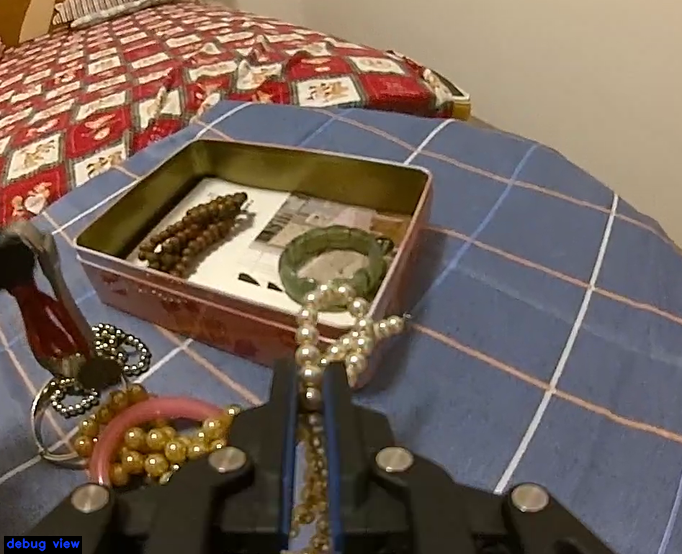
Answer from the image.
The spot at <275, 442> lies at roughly 8.5cm from the camera.
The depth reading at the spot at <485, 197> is 33.5cm.
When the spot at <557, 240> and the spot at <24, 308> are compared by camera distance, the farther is the spot at <557, 240>.
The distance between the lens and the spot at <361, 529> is 6.7cm.
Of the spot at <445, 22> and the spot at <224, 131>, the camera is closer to the spot at <224, 131>.
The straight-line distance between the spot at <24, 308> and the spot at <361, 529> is 15.6cm.
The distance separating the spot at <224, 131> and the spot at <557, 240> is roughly 31.2cm.
